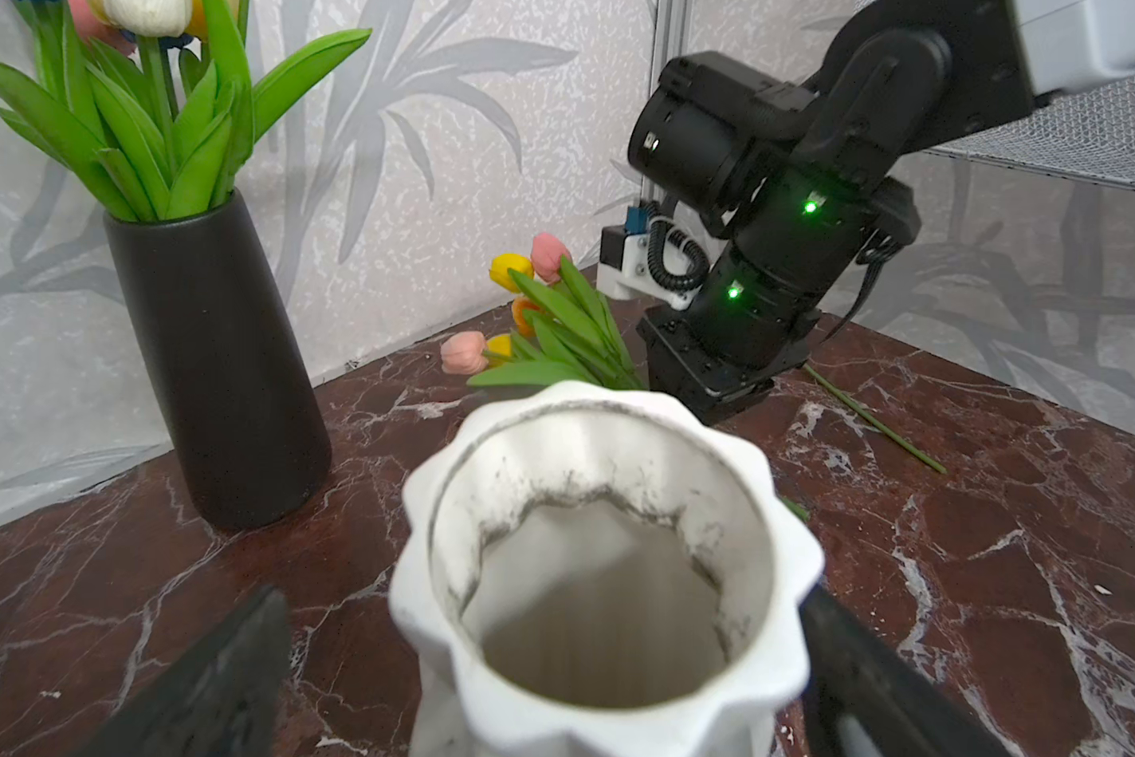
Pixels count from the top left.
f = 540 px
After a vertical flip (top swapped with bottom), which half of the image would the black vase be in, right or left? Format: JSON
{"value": "left"}
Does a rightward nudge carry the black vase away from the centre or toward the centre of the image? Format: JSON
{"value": "toward the centre"}
